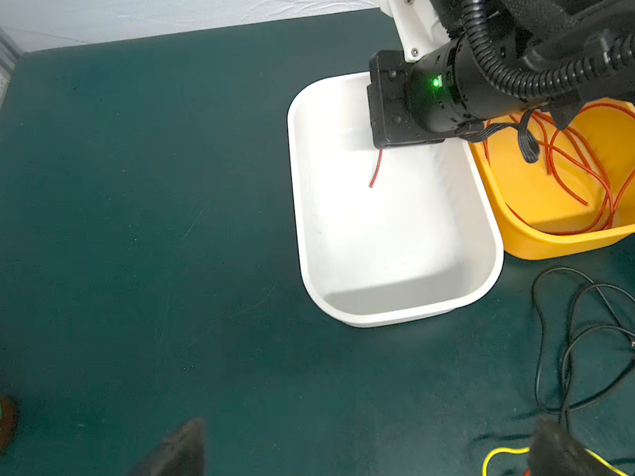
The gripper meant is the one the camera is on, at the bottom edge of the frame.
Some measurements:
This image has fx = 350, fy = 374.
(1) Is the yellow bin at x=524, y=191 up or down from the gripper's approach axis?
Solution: Down
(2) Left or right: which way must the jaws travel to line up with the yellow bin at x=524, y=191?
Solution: right
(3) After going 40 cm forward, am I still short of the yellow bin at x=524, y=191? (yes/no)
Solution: No
